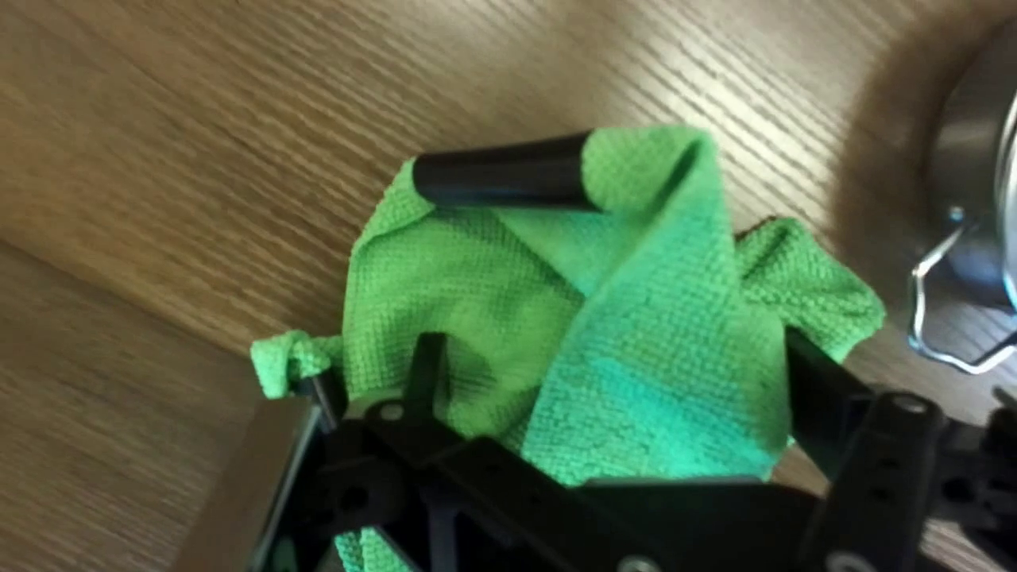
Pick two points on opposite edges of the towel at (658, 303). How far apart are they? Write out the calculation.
Physical size: about 13.9 cm
Opposite edges: (343, 317), (874, 295)
Apparent size = sqrt((874 - 343)^2 + (317 - 295)^2) = 531 px
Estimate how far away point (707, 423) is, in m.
0.138
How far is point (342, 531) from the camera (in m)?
0.112
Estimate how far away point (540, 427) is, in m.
0.144
